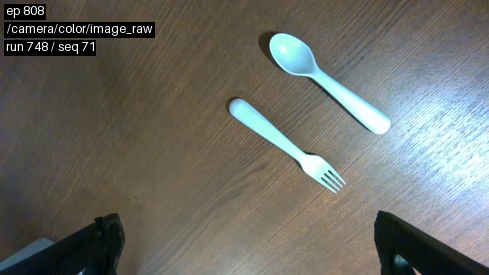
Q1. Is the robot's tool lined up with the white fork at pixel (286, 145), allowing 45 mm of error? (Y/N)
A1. N

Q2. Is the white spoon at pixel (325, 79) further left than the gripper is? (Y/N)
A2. N

